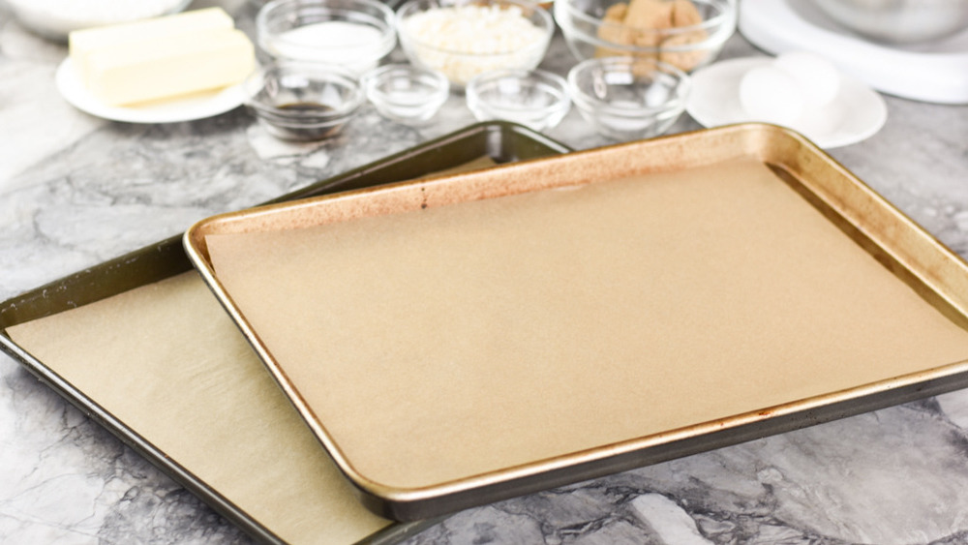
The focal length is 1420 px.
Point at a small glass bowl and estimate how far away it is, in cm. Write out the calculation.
Pixel: (628, 96)
Edge pixels: (568, 89), (685, 101)
Size in pixels = √((685 - 568)² + (101 - 89)²) = 118 px
Real size ≈ 8.2 cm
Distance = focal length × real size / size in pixels = 1420 × 8.2 / 118 = 98.7 cm
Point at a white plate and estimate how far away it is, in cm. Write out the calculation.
Pixel: (812, 125)
Edge pixels: (692, 88), (884, 121)
Size in pixels = √((884 - 692)² + (121 - 88)²) = 195 px
Real size ≈ 13.4 cm
Distance = focal length × real size / size in pixels = 1420 × 13.4 / 195 = 97.6 cm
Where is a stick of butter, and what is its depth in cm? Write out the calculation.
Pixel: (162, 56)
Edge pixels: (75, 66), (253, 46)
Size in pixels = √((253 - 75)² + (66 - 46)²) = 179 px
Real size ≈ 11.8 cm
Distance = focal length × real size / size in pixels = 1420 × 11.8 / 179 = 93.6 cm
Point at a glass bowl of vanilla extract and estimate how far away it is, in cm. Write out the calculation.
Pixel: (303, 99)
Edge pixels: (246, 96), (363, 102)
Size in pixels = √((363 - 246)² + (102 - 96)²) = 117 px
Real size ≈ 7.9 cm
Distance = focal length × real size / size in pixels = 1420 × 7.9 / 117 = 95.9 cm
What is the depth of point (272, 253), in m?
0.757
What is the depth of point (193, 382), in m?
0.725
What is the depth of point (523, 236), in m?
0.789
